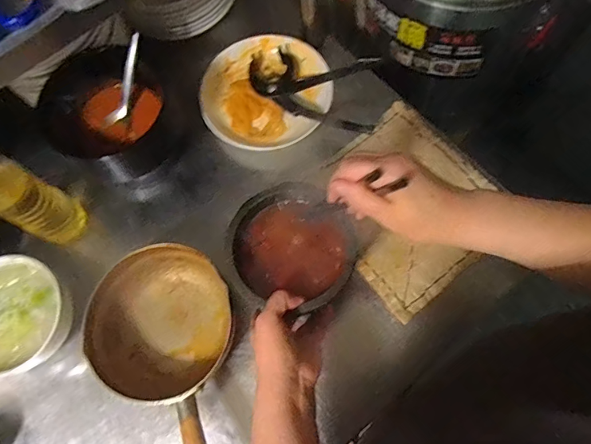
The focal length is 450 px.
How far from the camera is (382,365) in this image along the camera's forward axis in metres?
0.58

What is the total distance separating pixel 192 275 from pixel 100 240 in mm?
154

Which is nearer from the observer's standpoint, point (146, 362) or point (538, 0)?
point (146, 362)

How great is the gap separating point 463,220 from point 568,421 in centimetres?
19.6

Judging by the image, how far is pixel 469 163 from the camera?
640 millimetres

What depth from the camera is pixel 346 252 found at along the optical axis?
50.8cm

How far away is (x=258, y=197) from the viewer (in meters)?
0.53

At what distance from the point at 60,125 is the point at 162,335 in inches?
13.82

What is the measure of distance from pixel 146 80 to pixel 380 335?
0.47 m

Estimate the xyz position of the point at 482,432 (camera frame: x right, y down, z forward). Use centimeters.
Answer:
(9.7, 10.9, 23.1)

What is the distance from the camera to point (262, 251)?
530 millimetres

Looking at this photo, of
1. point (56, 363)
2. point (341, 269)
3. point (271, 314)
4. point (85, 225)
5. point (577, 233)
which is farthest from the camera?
point (85, 225)

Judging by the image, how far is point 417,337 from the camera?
582mm

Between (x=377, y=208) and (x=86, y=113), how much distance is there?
43.1 cm

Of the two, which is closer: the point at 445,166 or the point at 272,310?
the point at 272,310

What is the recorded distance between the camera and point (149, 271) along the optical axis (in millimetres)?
605

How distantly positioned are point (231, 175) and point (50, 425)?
0.41 m

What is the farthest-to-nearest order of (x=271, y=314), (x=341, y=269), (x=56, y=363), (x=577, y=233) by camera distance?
(x=56, y=363) > (x=341, y=269) > (x=271, y=314) > (x=577, y=233)

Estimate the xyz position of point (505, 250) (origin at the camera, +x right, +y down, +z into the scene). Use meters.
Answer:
(0.177, 0.024, 0.375)

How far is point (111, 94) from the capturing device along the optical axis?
60.9 centimetres

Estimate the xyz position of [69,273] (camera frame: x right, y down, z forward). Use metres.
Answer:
(-0.323, 0.073, 0.638)

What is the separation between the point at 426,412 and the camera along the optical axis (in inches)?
11.28

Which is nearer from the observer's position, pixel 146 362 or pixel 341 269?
pixel 341 269
